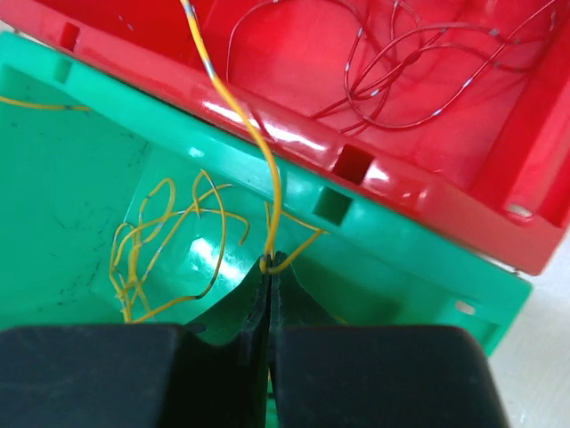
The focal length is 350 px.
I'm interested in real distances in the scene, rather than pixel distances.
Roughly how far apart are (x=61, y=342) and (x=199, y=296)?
0.14 m

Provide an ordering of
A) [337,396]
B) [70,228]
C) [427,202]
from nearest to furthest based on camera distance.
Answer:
[337,396]
[427,202]
[70,228]

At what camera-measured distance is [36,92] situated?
0.380 ft

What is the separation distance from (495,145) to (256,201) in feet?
0.32

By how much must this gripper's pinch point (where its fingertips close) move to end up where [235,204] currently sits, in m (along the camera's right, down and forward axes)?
(-0.018, -0.025, 0.013)

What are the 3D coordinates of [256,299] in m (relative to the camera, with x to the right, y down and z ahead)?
(-0.008, 0.022, 0.095)

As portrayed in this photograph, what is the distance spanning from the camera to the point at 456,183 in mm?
135

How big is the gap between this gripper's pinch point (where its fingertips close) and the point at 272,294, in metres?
0.05

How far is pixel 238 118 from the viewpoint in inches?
3.09

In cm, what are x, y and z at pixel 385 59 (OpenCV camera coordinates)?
(4.0, -6.4, 14.3)

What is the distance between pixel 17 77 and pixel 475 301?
148 mm

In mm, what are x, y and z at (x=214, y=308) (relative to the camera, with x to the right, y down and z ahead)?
(-19, 23, 90)

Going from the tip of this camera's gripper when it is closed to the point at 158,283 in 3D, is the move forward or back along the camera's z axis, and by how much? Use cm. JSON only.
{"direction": "forward", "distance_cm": 2.5}

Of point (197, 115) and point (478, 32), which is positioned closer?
point (197, 115)

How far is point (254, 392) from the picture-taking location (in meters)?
0.07

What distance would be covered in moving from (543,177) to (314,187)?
0.201ft

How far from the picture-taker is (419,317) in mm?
123

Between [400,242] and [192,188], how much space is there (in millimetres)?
118

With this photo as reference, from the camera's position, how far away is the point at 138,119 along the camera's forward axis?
0.09m

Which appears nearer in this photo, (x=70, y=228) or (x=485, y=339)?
(x=485, y=339)

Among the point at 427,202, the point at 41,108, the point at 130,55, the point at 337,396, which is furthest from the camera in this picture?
the point at 41,108

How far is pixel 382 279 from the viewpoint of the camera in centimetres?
14.2

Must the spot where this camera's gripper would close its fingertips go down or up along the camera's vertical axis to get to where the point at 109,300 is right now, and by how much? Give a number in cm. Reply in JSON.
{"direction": "down", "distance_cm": 2.3}

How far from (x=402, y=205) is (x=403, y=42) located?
0.10m

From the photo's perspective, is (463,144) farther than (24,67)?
Yes

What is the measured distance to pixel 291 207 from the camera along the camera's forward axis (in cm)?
7.8

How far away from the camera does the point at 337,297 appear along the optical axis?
0.15 m
